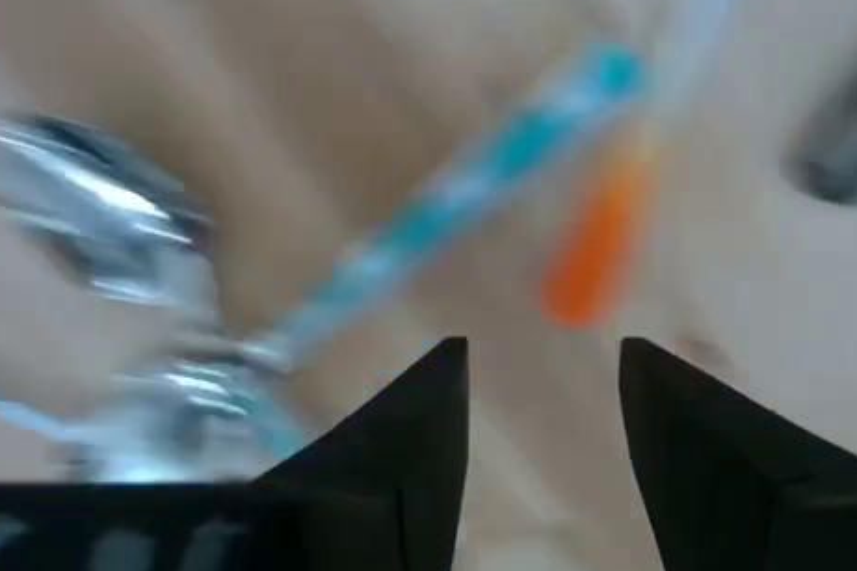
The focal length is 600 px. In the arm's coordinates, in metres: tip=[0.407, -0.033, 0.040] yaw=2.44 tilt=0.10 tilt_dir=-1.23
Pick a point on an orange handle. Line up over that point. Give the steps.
Orange handle: at (592, 259)
Going straight down, the gripper lands at: (546, 288)
Error right in the picture ~ 0.011 m
Error up in the picture ~ 0.008 m
Picture right, in the arm's axes = (cos(yaw), sin(yaw)) = (cos(2.44), sin(2.44)) = (-0.764, 0.645)
Picture up, in the arm's axes = (-sin(yaw), cos(yaw)) = (-0.645, -0.764)
Move = error right * picture right + error up * picture up = 0.011 * (-0.764, 0.645) + 0.008 * (-0.645, -0.764) = (-0.014, 0.001) m
New position = tip + move = (0.407, -0.033) + (-0.014, 0.001) = (0.393, -0.032) m
Length of the move = sqrt((-0.014)**2 + 0.001**2) = 0.014 m
Lined up before the move (within 0.02 m)? 0.014 < 0.02, so yes
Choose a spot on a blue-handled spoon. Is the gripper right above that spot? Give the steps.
Blue-handled spoon: at (501, 185)
Going straight down, the gripper lands at: (546, 288)
Error right in the picture ~ -0.011 m
Error up in the picture ~ 0.026 m
Picture right, in the arm's axes = (cos(yaw), sin(yaw)) = (cos(2.44), sin(2.44)) = (-0.764, 0.645)
Picture up, in the arm's axes = (-sin(yaw), cos(yaw)) = (-0.645, -0.764)
Move = error right * picture right + error up * picture up = -0.011 * (-0.764, 0.645) + 0.026 * (-0.645, -0.764) = (-0.008, -0.027) m
New position = tip + move = (0.407, -0.033) + (-0.008, -0.027) = (0.399, -0.060) m
Length of the move = sqrt((-0.008)**2 + (-0.027)**2) = 0.028 m
Lined up (within 0.02 m)? 0.028 >= 0.02, so no
